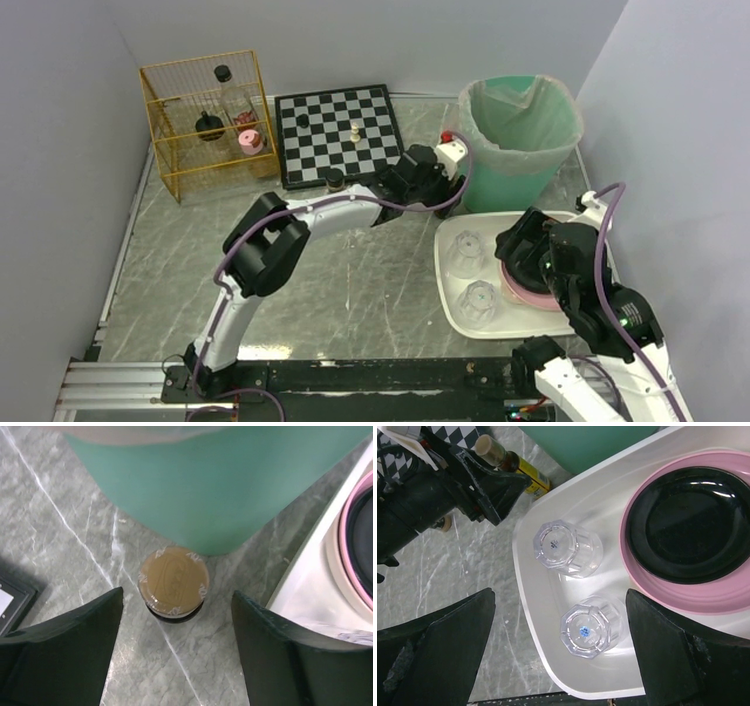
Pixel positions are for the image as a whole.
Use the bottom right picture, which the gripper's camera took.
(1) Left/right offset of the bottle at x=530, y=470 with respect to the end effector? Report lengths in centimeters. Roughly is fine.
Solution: 5 cm left
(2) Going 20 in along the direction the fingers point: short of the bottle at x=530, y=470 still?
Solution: No
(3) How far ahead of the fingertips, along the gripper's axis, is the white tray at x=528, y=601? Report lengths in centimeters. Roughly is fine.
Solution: About 9 cm
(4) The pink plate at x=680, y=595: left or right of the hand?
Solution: Right
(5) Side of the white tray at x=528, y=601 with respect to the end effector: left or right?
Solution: Left
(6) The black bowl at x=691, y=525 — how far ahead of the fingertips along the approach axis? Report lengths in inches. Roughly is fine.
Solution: About 6 in
